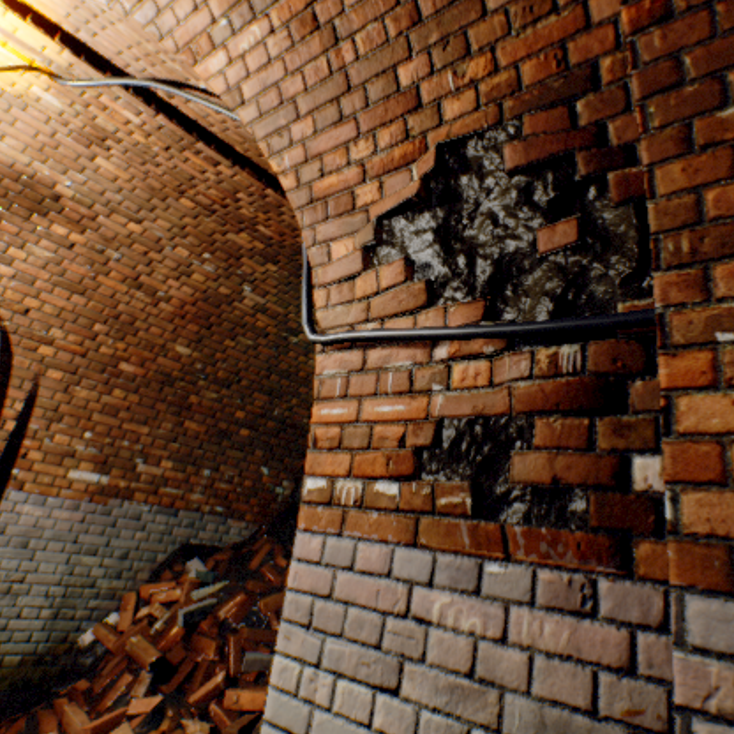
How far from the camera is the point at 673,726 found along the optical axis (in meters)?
1.16

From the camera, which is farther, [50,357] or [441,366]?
[50,357]

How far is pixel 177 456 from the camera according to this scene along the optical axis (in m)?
6.62

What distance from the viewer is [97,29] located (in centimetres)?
326

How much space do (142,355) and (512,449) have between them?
5.32 meters

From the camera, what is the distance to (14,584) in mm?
5572

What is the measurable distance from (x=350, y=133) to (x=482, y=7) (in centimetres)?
69

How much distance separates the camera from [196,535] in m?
6.80

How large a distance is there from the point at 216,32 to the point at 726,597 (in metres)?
2.77

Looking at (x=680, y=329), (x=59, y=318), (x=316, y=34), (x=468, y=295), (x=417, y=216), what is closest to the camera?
(x=680, y=329)

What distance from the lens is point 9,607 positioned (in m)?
5.54

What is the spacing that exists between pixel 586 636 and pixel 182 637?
15.1 ft

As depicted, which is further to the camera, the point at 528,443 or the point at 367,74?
the point at 367,74

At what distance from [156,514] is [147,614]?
1.26 m

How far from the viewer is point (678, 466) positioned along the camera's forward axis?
1065 mm

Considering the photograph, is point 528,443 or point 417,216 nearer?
point 528,443

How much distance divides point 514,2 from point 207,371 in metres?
5.57

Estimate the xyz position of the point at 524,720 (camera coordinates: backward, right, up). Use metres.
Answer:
(-1.37, 0.37, -0.80)

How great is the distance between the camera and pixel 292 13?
2190 millimetres

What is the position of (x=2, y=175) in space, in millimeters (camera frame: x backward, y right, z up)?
(-4634, -2887, 1554)

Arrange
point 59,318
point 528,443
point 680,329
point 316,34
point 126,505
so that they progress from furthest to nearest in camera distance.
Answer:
1. point 126,505
2. point 59,318
3. point 316,34
4. point 528,443
5. point 680,329

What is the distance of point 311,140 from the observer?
2328 mm

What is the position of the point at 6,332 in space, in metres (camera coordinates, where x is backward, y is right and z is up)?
(-5.36, -3.20, 0.35)
